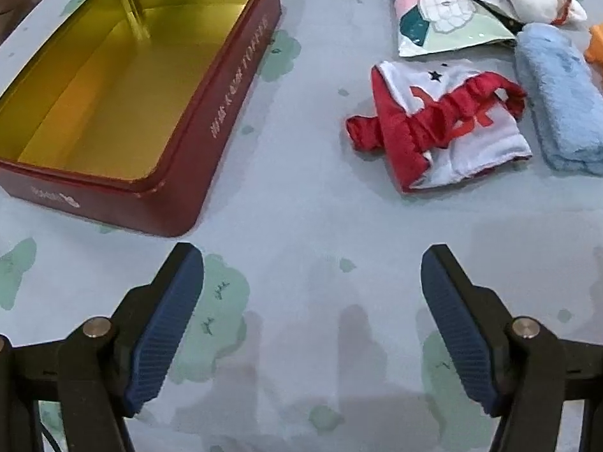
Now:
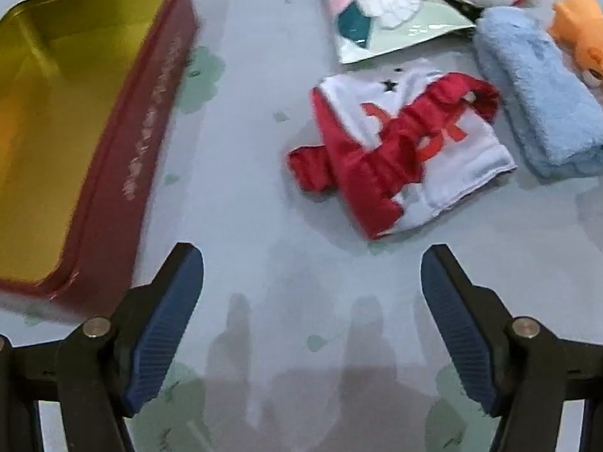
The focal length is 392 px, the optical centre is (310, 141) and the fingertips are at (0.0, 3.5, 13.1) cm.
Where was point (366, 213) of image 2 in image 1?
[402, 166]
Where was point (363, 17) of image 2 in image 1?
[422, 21]
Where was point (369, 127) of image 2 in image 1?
[413, 103]
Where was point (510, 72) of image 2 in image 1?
[537, 78]
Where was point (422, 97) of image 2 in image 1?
[461, 88]
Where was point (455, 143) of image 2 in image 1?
[482, 128]
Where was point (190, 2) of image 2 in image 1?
out of view
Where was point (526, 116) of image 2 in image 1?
[546, 115]
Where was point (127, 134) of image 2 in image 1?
[218, 87]
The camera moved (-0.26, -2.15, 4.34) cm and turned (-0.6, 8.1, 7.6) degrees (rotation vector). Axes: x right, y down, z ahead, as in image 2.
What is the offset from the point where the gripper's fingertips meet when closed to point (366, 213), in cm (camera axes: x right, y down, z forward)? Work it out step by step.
Same point in image 1: (402, 166)
Lens distortion: small
With the camera's turn undone = (402, 166) rotated by (0.6, -8.1, -7.6) degrees = (347, 153)
Shift in y = 153 − 213 = -60 px
Pixels from centre = 153 − 141 = 12 px
Depth = (focal length × move down − pixels from centre × move ahead) / shift = (392 × (-2.15) − 12 × 4.34) / (-60) = (-842.8 − 52.08) / (-60) = -894.88 / (-60) = 14.9 cm
Right of the camera = (x − centre x) × depth / focal length = (366 − 310) × 14.9 / 392 = 2.1 cm
Down from the camera = (y − centre y) × depth / focal length = (213 − 141) × 14.9 / 392 = 2.7 cm
Offset = (right, down, depth) − fingertips = (2.1, 2.7, 14.9) − (0.0, 3.5, 13.1) = (2.1, -0.8, 1.8) cm
Between the fingers? no
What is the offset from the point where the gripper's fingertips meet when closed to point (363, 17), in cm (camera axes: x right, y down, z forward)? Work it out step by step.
Same point in image 1: (422, 21)
Lens distortion: too large to triangulate
Depth by eye ≈ 23.7 cm
Right of the camera ≈ 3.3 cm
Down from the camera ≈ -7.8 cm
Offset = (right, down, depth) − fingertips = (3.3, -7.8, 23.7) − (0.0, 3.5, 13.1) = (3.3, -11.3, 10.6) cm
Between the fingers? no
